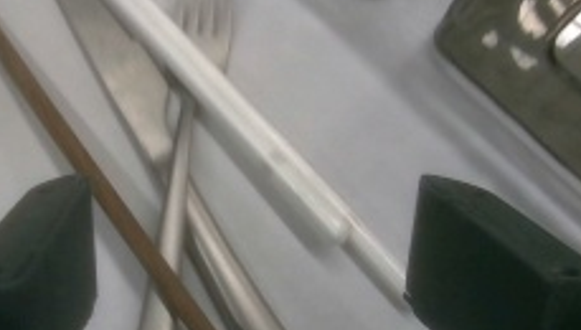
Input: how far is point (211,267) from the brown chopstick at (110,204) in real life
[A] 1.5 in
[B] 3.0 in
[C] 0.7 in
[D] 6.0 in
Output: [A]
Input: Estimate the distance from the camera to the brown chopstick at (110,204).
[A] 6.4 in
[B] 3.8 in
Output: [A]
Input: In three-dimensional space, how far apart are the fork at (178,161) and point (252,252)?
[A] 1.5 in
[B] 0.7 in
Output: [A]
